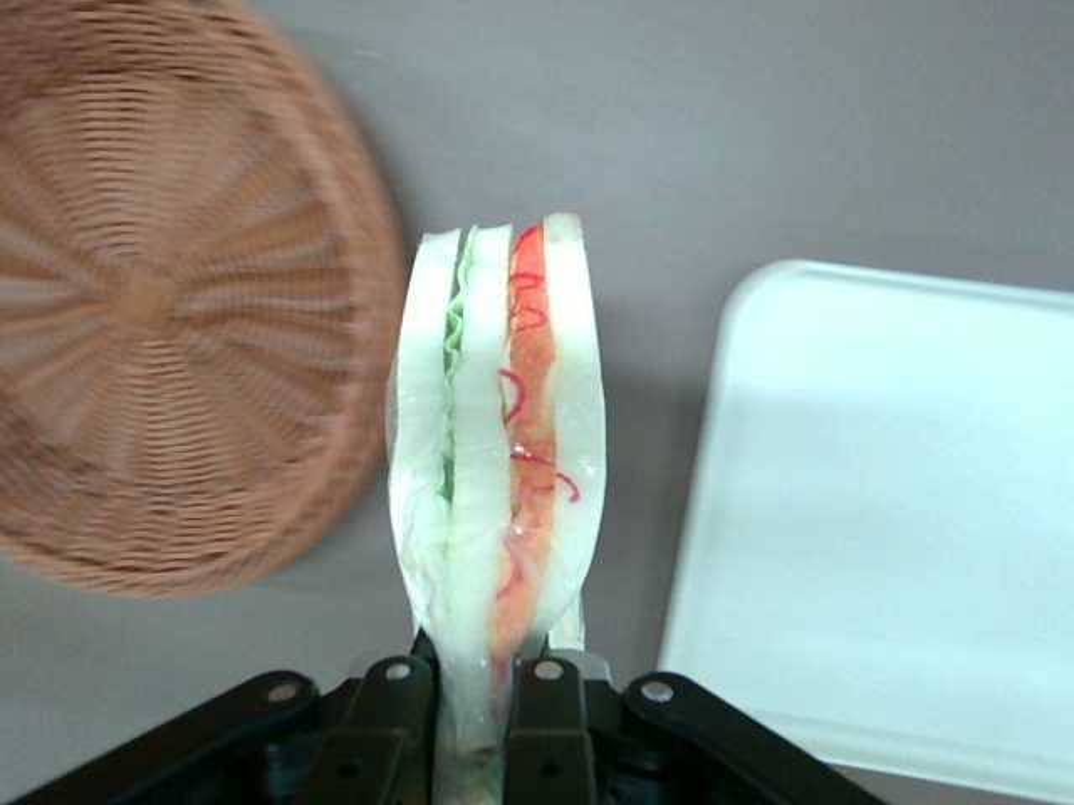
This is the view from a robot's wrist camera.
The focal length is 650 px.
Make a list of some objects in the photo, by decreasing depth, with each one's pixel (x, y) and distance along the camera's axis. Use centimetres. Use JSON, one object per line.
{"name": "white plastic tray", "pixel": [876, 564], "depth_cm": 34.2}
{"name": "brown wicker basket", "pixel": [202, 277], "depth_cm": 32.6}

